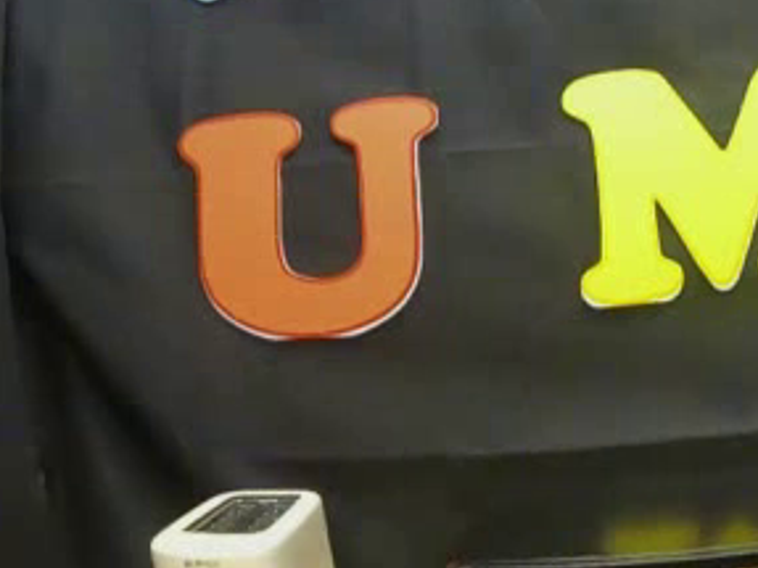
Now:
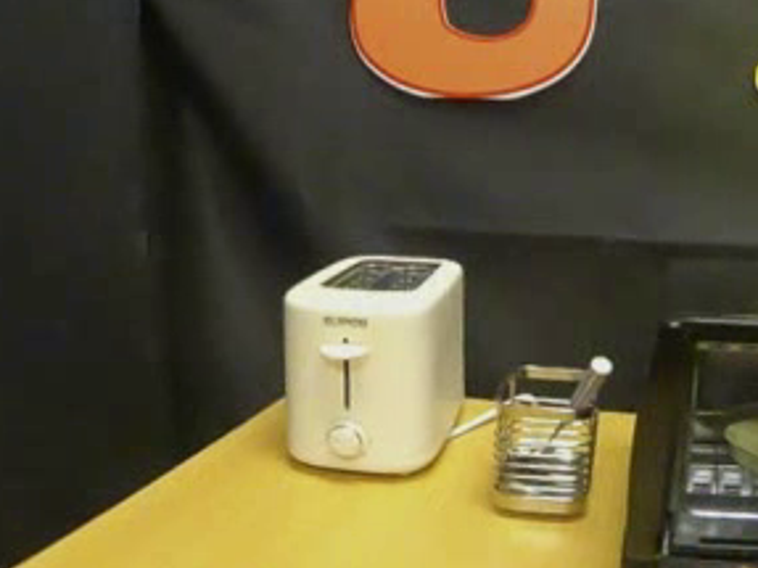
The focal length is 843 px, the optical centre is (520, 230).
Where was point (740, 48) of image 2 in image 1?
[564, 261]
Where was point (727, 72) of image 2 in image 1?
[553, 287]
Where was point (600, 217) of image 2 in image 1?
[449, 433]
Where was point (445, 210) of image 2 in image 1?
[306, 441]
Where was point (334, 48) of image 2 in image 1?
[188, 298]
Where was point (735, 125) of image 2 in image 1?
[566, 336]
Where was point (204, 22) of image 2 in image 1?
[69, 273]
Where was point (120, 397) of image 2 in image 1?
out of view
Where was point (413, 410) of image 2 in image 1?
out of view
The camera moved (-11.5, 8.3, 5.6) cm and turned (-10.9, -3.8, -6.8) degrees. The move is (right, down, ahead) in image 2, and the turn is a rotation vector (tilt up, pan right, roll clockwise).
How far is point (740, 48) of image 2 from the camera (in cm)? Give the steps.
In image 1: (564, 261)
Lens distortion: too large to triangulate
Depth by eye ~ 81.5 cm
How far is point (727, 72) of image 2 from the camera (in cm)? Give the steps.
In image 1: (553, 287)
Lens distortion: too large to triangulate
Depth by eye ~ 81.8 cm
